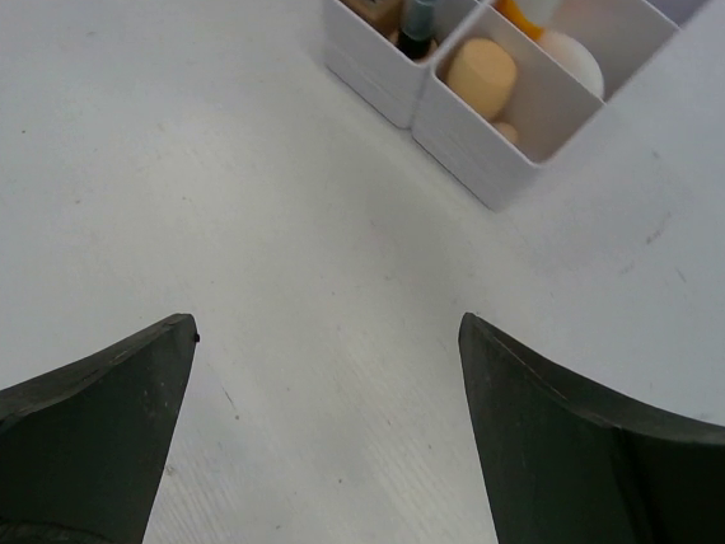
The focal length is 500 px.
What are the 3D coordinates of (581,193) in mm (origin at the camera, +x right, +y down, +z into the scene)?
(162, -58, 371)

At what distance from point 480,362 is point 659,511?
72 mm

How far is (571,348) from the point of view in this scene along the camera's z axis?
13.14 inches

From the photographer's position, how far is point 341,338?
322 mm

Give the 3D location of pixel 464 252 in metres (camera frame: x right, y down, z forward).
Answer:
(0.071, -0.014, 0.348)

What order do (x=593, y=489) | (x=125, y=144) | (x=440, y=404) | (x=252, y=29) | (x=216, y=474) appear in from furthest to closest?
(x=252, y=29)
(x=125, y=144)
(x=440, y=404)
(x=216, y=474)
(x=593, y=489)

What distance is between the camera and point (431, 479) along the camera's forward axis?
300 mm

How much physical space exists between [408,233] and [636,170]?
0.609ft

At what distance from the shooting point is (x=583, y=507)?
7.5 cm

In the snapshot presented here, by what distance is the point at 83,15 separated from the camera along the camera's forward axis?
382 mm

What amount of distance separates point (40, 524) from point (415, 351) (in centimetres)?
26.3

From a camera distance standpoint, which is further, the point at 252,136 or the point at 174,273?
the point at 252,136

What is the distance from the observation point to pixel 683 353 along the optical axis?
0.339m

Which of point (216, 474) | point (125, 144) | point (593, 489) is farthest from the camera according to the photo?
point (125, 144)

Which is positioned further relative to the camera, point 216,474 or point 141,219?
point 141,219

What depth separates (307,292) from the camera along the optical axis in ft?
1.079

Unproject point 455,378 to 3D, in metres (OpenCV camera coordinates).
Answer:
(0.060, 0.068, 0.321)

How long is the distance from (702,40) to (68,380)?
0.528m

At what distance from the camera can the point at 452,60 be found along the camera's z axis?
1.025 feet

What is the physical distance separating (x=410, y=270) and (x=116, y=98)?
0.820 feet

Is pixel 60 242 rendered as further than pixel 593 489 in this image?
Yes

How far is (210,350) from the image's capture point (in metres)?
0.312

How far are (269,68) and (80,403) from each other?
0.347 m
